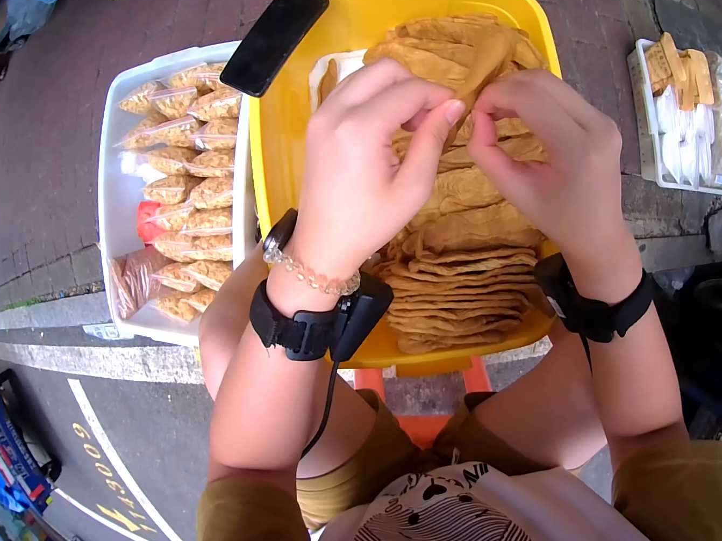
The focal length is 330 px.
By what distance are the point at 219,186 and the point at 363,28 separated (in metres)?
0.386

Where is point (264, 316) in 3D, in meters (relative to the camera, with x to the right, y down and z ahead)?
(-0.059, 0.027, 0.192)

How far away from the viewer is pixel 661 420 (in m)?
0.165

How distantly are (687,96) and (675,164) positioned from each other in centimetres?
18.6

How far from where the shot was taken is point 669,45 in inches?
13.85

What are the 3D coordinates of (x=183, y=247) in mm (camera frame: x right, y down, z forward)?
(-371, -50, 614)

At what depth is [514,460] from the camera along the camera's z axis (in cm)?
32.3

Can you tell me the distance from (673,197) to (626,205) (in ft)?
0.613

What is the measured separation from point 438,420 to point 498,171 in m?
0.512

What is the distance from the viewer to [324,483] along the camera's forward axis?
325 millimetres

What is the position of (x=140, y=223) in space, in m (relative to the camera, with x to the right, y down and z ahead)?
(-0.556, -0.119, 0.684)

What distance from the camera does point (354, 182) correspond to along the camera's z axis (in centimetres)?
15.1

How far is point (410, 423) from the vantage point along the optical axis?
21.47 inches

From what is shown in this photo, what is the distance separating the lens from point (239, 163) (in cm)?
52.3

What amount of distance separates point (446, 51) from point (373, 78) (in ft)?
1.230

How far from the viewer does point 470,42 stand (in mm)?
389

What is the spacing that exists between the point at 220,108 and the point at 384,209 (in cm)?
55.2

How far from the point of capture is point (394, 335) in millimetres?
485
